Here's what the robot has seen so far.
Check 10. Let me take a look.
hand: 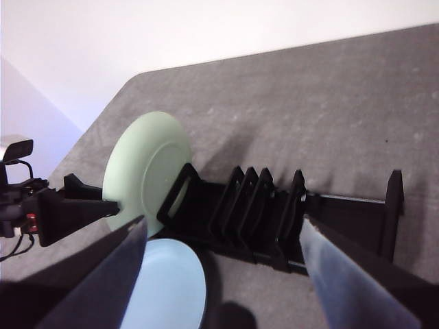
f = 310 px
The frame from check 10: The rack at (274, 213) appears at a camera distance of 45.2 cm.
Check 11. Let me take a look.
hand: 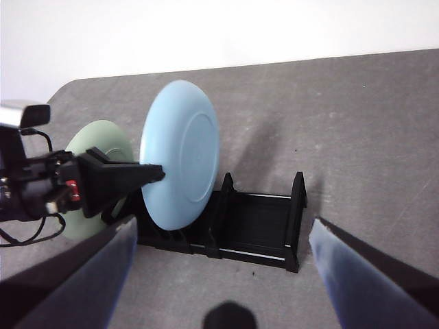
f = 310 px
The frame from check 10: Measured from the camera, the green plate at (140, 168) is 41.8 cm away.
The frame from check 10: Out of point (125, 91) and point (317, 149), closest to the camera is point (317, 149).
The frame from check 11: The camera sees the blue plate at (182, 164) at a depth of 37.9 cm.
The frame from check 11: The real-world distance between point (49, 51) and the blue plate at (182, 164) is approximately 84.4 cm.
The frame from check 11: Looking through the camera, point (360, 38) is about 68.2 cm away.
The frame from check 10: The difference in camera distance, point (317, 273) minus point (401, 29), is -48.7 cm.
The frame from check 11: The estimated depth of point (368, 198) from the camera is 47.4 cm.
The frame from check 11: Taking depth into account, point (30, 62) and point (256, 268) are 102.1 cm apart.
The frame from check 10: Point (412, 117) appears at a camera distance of 46.6 cm.
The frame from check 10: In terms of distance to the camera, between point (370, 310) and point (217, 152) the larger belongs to point (217, 152).
